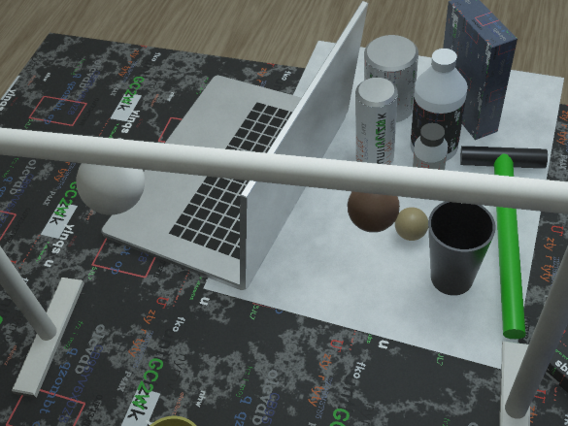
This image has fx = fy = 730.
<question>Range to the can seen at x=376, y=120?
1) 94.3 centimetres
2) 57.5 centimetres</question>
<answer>1)</answer>
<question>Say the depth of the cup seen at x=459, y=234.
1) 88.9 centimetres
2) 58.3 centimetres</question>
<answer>1)</answer>
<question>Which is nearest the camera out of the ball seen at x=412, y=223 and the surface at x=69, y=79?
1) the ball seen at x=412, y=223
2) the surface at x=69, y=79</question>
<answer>1)</answer>
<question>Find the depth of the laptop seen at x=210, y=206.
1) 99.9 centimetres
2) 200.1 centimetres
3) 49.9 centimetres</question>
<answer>1)</answer>
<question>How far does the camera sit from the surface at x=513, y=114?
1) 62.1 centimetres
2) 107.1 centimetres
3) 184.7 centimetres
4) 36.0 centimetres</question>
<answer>2)</answer>
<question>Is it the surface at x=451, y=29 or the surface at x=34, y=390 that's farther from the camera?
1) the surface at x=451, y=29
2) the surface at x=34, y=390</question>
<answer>1)</answer>
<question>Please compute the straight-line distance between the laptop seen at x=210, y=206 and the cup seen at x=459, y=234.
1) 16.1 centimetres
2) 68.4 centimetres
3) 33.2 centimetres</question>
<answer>3)</answer>
